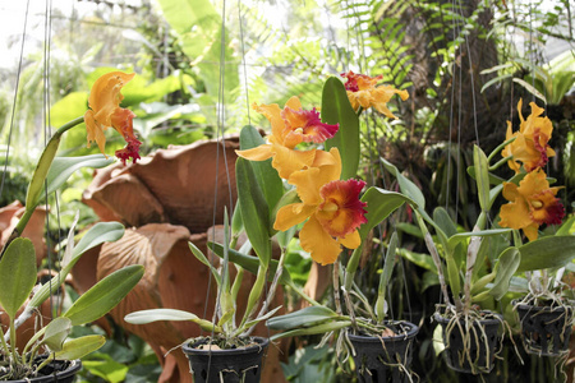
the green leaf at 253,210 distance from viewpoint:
102 centimetres
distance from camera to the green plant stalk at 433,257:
119 centimetres
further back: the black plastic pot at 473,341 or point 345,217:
the black plastic pot at 473,341
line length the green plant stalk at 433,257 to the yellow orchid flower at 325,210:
31 centimetres
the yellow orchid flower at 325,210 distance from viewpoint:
95 centimetres
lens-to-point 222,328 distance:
109 centimetres
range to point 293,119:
98 centimetres
